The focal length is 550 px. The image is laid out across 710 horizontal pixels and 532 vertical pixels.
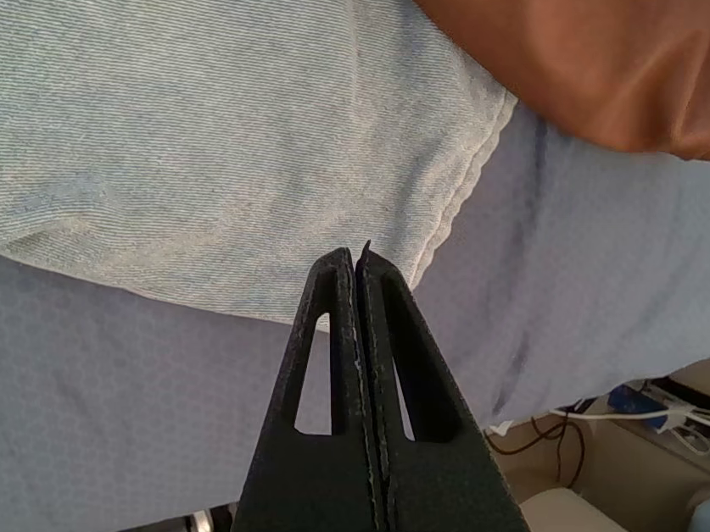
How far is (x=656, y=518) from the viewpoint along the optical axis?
120.7cm

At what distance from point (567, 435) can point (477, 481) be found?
4.349 ft

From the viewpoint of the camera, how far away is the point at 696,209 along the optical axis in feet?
1.358

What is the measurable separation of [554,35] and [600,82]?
0.131 feet

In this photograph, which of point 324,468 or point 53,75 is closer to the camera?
point 324,468

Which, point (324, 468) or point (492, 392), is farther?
point (492, 392)

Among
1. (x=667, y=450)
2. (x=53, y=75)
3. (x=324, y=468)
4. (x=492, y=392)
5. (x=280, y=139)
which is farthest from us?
(x=667, y=450)

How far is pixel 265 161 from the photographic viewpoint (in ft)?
0.749

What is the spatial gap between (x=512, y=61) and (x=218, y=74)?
130 mm

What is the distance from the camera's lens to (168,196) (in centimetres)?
21.0

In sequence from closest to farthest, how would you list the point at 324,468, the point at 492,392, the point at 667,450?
the point at 324,468 < the point at 492,392 < the point at 667,450

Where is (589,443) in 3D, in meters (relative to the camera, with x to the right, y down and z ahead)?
(0.545, 0.418, 1.321)

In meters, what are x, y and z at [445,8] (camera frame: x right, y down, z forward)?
(0.037, -0.107, 0.236)

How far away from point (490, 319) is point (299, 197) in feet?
0.514

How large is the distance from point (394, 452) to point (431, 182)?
20.4 centimetres

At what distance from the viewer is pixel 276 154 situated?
230mm

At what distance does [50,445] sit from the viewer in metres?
0.230

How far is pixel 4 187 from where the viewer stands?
0.575 feet

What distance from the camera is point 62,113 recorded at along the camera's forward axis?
181 mm

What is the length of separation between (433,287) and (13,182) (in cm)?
20.9

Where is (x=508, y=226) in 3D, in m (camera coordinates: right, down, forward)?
(0.085, -0.022, 0.319)

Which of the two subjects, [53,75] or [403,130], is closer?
[53,75]

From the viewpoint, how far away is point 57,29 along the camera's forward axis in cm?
17.4
